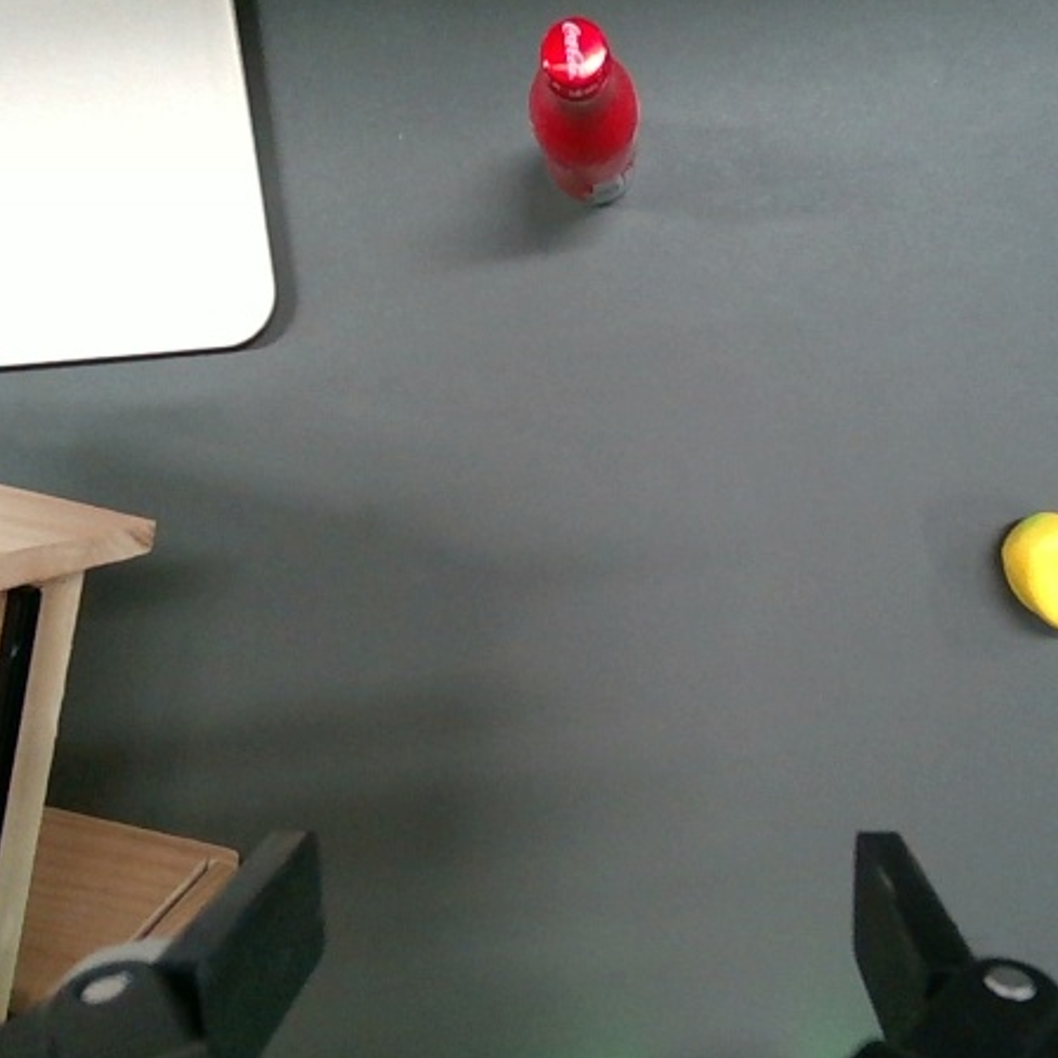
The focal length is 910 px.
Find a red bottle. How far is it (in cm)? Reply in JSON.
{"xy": [584, 112], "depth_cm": 39.9}
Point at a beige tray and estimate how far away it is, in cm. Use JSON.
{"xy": [36, 159], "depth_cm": 53.4}
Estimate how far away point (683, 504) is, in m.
0.581
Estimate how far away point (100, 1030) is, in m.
0.089
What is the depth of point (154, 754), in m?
0.600
